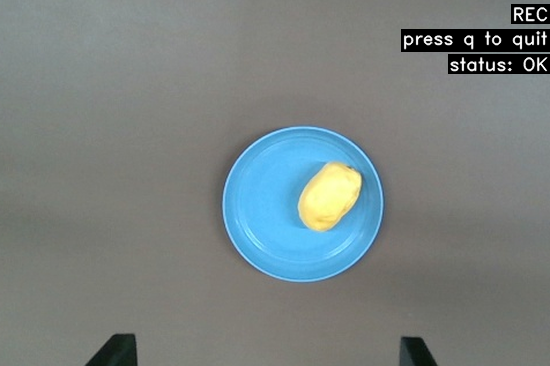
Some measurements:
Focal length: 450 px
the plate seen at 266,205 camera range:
57.1 centimeters
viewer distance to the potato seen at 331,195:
53.0 centimeters
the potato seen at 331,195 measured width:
6.0 centimeters
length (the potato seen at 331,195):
8.9 centimeters
